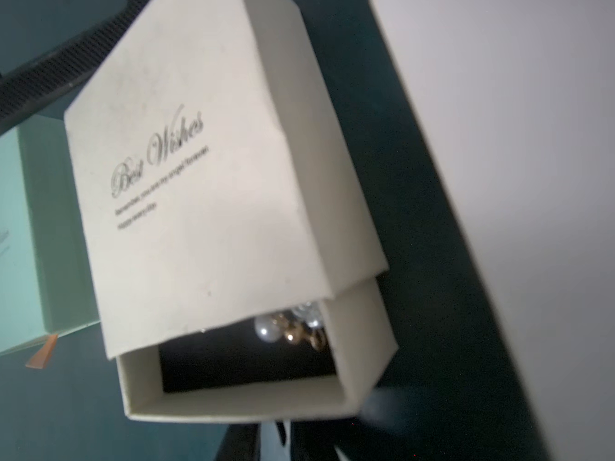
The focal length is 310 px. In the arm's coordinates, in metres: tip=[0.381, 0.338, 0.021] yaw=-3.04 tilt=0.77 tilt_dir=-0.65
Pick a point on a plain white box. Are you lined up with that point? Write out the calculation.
Plain white box: at (229, 229)
Going straight down, the gripper lands at: (295, 393)
Offset right in the image ≈ 0.005 m (measured in the arm's xy plane; from this camera angle, the point appears left of the landing spot)
Offset up in the image ≈ 0.050 m
Image right, in the arm's axes = (cos(yaw), sin(yaw)) = (cos(-3.04), sin(-3.04)) = (-0.995, -0.101)
Image up, in the arm's axes = (-sin(yaw), cos(yaw)) = (0.101, -0.995)
Move = offset right × image right + offset up × image up = 0.005 × (-0.995, -0.101) + 0.050 × (0.101, -0.995) = (0.000, -0.050) m
New position = tip + move = (0.381, 0.338) + (0.000, -0.050) = (0.381, 0.288) m
Length of the move = √(0.000² + (-0.050)²) = 0.050 m
Lined up (within 0.02 m)? 0.050 ≥ 0.02, so no
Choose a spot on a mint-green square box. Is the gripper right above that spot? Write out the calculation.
Mint-green square box: at (30, 266)
Going straight down, the gripper lands at: (295, 393)
Offset right in the image ≈ -0.106 m
Offset up in the image ≈ 0.036 m
Image right, in the arm's axes = (cos(yaw), sin(yaw)) = (cos(-3.04), sin(-3.04)) = (-0.995, -0.101)
Image up, in the arm's axes = (-sin(yaw), cos(yaw)) = (0.101, -0.995)
Move = offset right × image right + offset up × image up = -0.106 × (-0.995, -0.101) + 0.036 × (0.101, -0.995) = (0.109, -0.025) m
New position = tip + move = (0.381, 0.338) + (0.109, -0.025) = (0.490, 0.313) m
Length of the move = √(0.109² + (-0.025)²) = 0.112 m
Lined up (within 0.02 m)? 0.112 ≥ 0.02, so no
